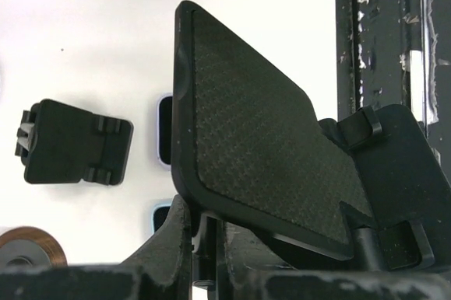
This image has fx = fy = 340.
| longest side of the small black folding stand | 11 centimeters. |
| the small black folding stand breadth | 7 centimeters. |
| measured distance the cradle at column 413, row 197 to the small black folding stand at column 74, row 142 | 26 centimeters. |
